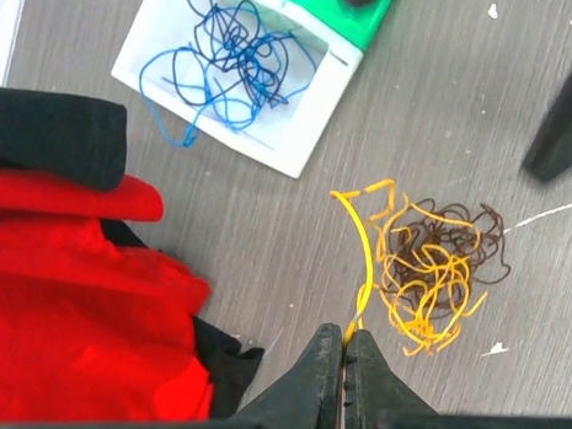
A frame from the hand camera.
Question: Left or right: which way must the jaws travel to line up with the white tray near (150, 49)?
Answer: left

Question: How far ahead of the fingertips is the white tray near (150, 49), measured along the gripper's pointing direction? (Unit: mm) Digits only.
Answer: 372

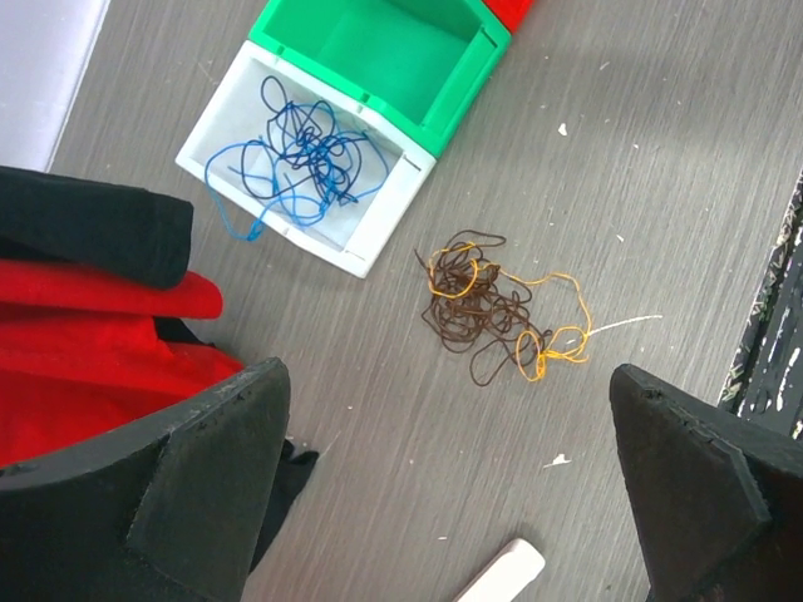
Question: Left or right: which way must the jaws travel to line up with the white bin near (296, 157)?
Answer: left

Question: How far ahead of the fingertips is the white bin near (296, 157), measured along the gripper's pointing direction? (Unit: mm) Digits only.
Answer: 323

